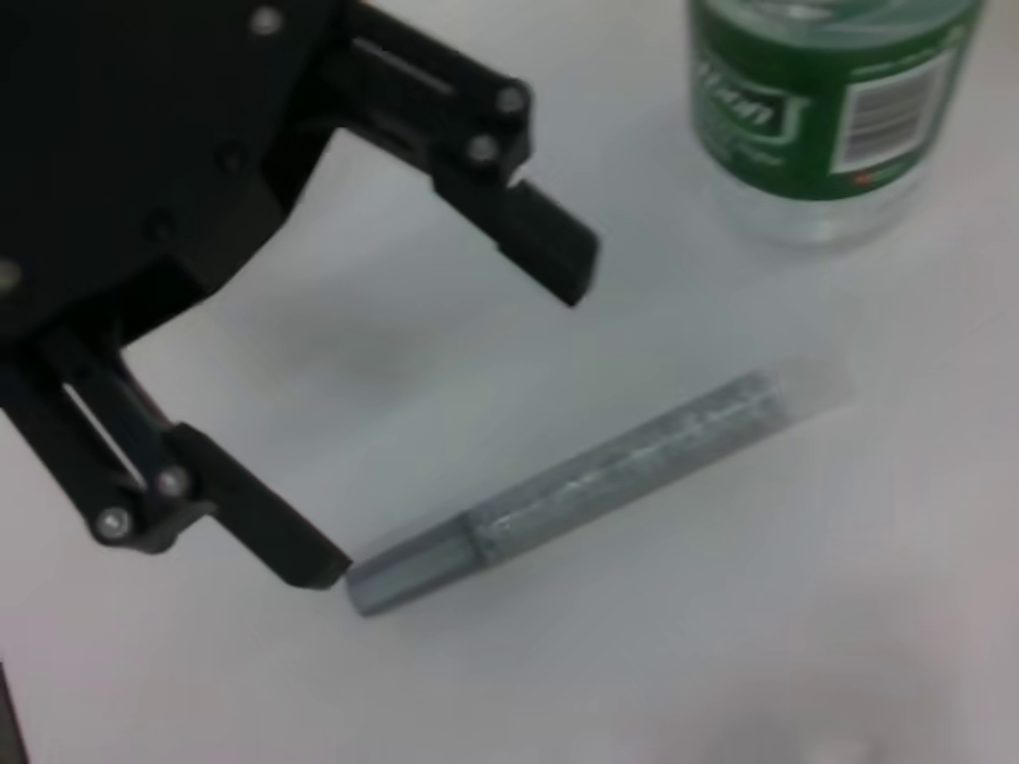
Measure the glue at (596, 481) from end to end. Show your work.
True size ≈ 12.8 cm
Edges: (350, 601), (826, 371)
Size in the image = √((826 − 350)² + (601 − 371)²) = 529 px
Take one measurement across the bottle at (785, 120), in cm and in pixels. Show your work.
True size ≈ 5.3 cm
Edges: (693, 120), (943, 120)
Size in the image = 943 − 693 = 250 px
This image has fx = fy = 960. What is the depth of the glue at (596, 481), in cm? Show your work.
Distance = focal length × true size ÷ size in the image = 960 × 12.8 ÷ 529 = 23.2 cm
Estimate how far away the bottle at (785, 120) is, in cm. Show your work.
Distance = focal length × true size ÷ size in the image = 960 × 5.3 ÷ 250 = 20.4 cm
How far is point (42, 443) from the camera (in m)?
0.14
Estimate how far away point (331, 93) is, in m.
0.15
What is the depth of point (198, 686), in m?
0.24
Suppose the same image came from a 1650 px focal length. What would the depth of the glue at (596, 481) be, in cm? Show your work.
Distance = focal length × true size ÷ size in the image = 1650 × 12.8 ÷ 529 = 39.9 cm
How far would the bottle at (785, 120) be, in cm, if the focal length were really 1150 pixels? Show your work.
Distance = focal length × true size ÷ size in the image = 1150 × 5.3 ÷ 250 = 24.4 cm
